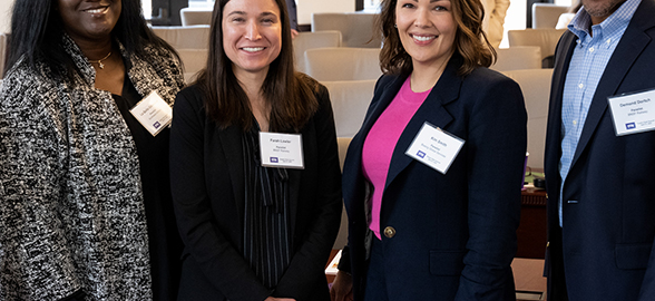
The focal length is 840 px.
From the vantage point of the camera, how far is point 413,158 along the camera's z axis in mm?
1692

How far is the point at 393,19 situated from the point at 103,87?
27.0 inches

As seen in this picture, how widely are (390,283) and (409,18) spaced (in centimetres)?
55

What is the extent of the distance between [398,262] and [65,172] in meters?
0.76

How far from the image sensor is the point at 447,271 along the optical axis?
170cm

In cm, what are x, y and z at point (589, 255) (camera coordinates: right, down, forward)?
(51, 21, 168)

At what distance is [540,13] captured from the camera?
28.6 feet

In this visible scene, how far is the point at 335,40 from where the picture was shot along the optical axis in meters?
6.40

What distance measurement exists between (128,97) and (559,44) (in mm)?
1004

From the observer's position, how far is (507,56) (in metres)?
5.11

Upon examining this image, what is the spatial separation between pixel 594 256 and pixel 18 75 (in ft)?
4.17

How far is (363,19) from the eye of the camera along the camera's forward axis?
813 centimetres

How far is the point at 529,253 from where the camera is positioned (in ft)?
11.3

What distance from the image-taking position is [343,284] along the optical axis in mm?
2051

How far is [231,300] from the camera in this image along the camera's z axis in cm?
178

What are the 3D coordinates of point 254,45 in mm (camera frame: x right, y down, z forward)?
(-158, -227, 1812)

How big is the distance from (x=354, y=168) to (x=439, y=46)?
31cm

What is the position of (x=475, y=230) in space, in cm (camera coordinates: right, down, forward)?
(29, 16, 166)
